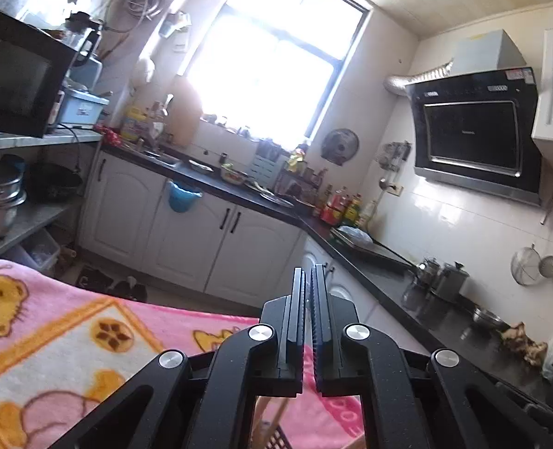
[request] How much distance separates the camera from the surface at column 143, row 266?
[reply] 153 cm
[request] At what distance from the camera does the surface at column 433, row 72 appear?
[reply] 153 cm
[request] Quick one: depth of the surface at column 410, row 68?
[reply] 209 cm
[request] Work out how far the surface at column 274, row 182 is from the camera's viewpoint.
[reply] 208 cm
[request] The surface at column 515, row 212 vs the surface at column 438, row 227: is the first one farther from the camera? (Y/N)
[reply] N
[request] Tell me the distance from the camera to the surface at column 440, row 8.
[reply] 148 cm
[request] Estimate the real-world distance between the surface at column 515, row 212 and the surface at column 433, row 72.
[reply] 115 cm
